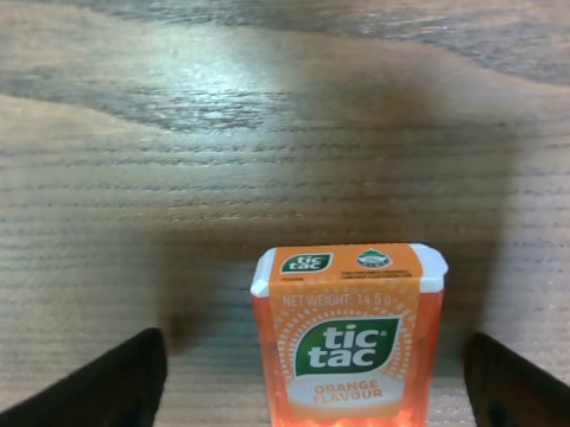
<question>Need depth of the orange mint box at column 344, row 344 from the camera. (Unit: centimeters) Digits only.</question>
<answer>7.4</answer>
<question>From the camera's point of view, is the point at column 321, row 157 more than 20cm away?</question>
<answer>no</answer>
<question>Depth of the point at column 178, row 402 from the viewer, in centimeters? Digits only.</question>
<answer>10.5</answer>
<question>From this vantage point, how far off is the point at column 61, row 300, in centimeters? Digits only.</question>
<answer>9.5</answer>
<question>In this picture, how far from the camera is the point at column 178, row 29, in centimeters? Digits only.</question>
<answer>7.1</answer>
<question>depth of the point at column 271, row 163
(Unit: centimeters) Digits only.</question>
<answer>7.9</answer>
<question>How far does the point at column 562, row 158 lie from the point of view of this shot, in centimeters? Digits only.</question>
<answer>7.4</answer>
